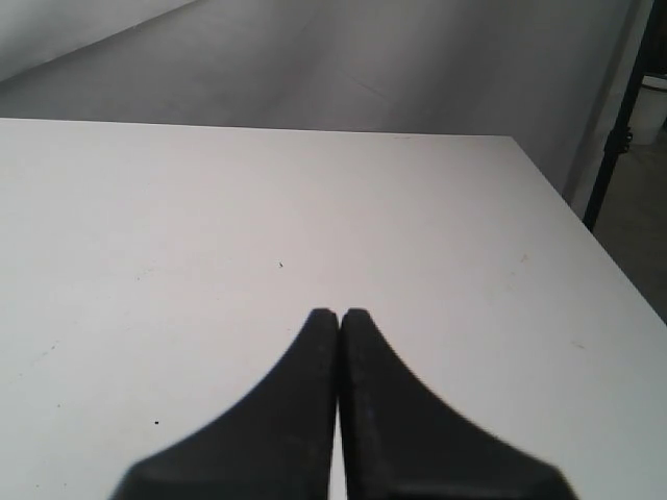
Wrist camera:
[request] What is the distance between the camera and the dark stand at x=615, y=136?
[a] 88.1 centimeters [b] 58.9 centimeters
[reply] [a]
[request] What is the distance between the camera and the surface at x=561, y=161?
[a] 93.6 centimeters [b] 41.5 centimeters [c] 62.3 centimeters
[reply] [a]
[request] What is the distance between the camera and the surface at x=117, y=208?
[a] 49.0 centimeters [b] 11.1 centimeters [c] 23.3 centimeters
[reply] [a]
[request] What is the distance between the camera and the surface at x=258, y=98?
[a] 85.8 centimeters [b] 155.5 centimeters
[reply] [a]
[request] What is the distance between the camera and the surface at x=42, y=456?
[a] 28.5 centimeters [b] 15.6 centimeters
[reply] [a]
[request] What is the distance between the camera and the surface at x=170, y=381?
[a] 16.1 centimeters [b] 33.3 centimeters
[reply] [b]
